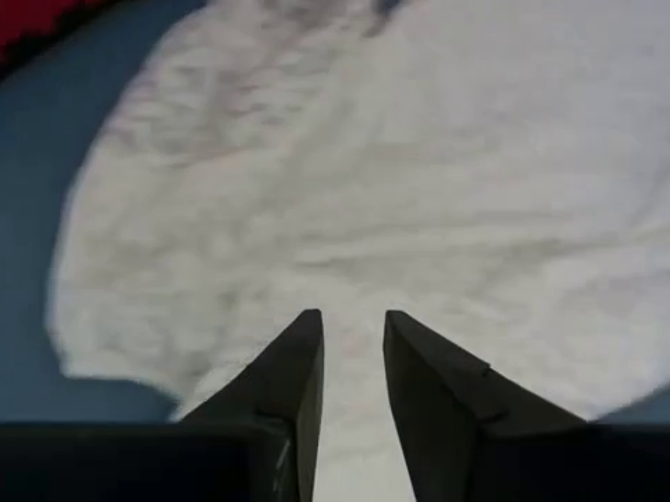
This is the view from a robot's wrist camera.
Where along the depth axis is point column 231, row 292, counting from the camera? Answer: About 29.1 centimetres.
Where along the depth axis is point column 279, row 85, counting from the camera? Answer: About 31.7 centimetres.
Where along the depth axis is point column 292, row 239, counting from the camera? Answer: About 30.6 centimetres.
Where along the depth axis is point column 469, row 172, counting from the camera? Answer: About 34.7 centimetres.
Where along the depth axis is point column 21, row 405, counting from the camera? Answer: About 25.4 centimetres.
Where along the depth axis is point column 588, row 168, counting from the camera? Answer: About 37.5 centimetres.
